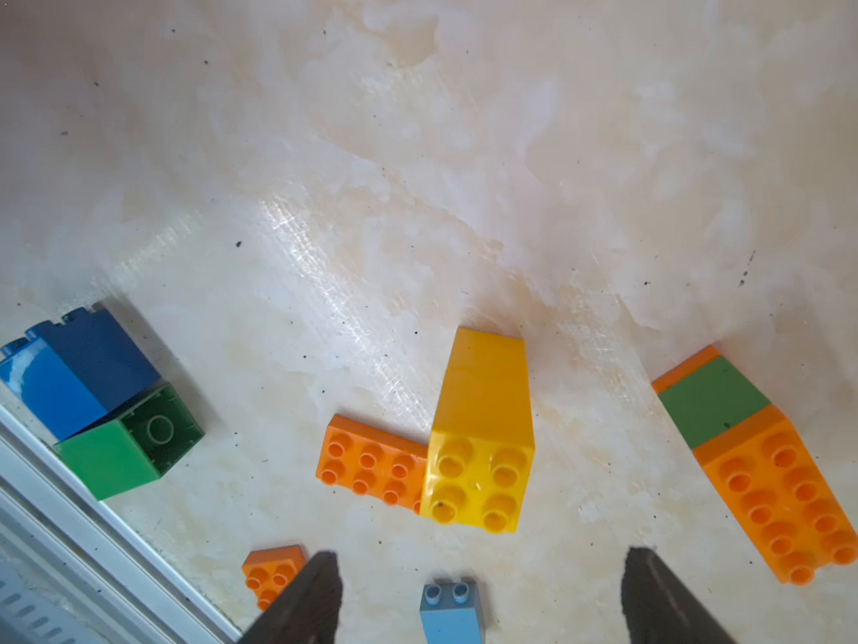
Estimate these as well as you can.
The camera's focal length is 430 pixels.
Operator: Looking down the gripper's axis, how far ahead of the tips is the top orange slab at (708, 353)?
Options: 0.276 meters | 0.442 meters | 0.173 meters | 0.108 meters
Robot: 0.108 meters
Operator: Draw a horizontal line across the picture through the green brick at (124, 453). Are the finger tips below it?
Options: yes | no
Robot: yes
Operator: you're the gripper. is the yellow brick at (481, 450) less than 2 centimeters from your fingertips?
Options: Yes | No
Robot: No
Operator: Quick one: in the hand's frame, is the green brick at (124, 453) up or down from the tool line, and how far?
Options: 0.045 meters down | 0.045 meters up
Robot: 0.045 meters down
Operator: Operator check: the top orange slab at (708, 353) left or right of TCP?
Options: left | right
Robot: right
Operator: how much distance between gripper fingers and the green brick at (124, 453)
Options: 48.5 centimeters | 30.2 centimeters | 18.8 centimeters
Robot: 18.8 centimeters
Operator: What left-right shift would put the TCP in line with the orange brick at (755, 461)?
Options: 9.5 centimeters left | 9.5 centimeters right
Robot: 9.5 centimeters right
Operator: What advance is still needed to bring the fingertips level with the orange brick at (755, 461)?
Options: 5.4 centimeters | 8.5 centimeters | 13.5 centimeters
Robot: 5.4 centimeters
